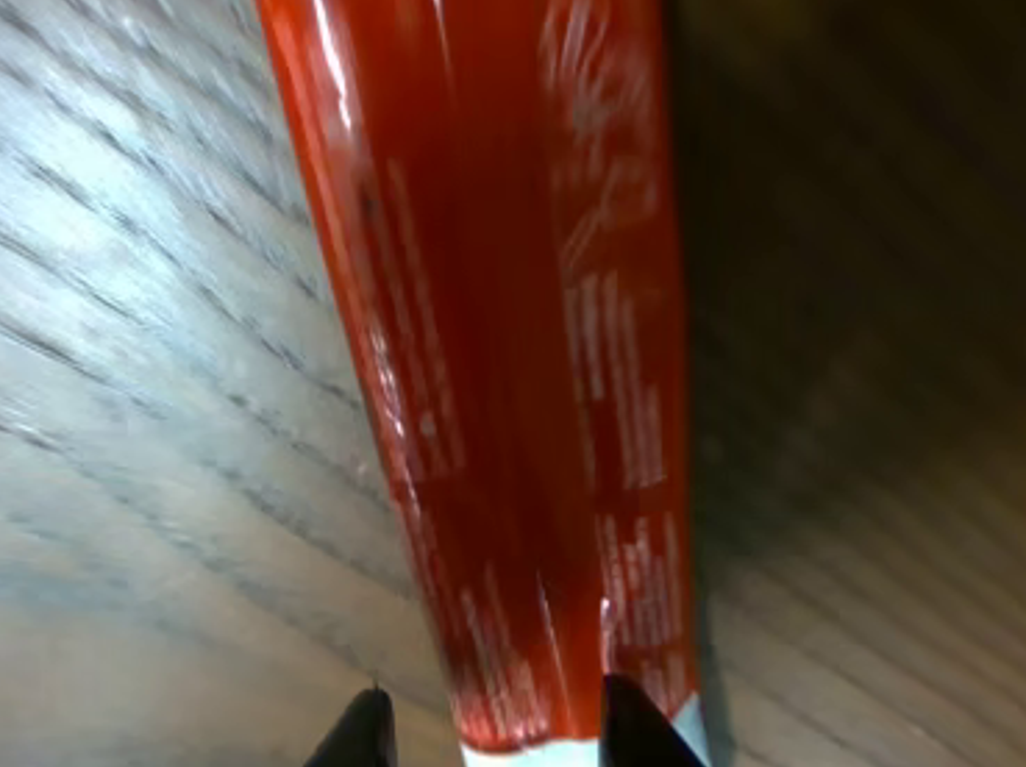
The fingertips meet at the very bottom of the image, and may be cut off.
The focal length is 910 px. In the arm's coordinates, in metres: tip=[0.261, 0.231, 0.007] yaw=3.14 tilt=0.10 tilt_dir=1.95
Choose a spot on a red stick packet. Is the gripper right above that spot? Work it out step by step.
Red stick packet: pixel (462, 43)
Going straight down, the gripper lands at: (471, 708)
Gap right in the picture ≈ 0.000 m
Gap up in the picture ≈ 0.069 m
Picture right, in the arm's axes = (cos(yaw), sin(yaw)) = (cos(3.14), sin(3.14)) = (-1.000, 0.002)
Picture up, in the arm's axes = (-sin(yaw), cos(yaw)) = (-0.002, -1.000)
Move = gap right × picture right + gap up × picture up = 0.000 × (-1.000, 0.002) + 0.069 × (-0.002, -1.000) = (0.000, -0.069) m
Target = tip + move = (0.261, 0.231) + (0.000, -0.069) = (0.261, 0.162) m
Distance to move = √(0.000² + (-0.069)²) = 0.069 m
Lined up (within 0.02 m)? 0.069 ≥ 0.02, so no
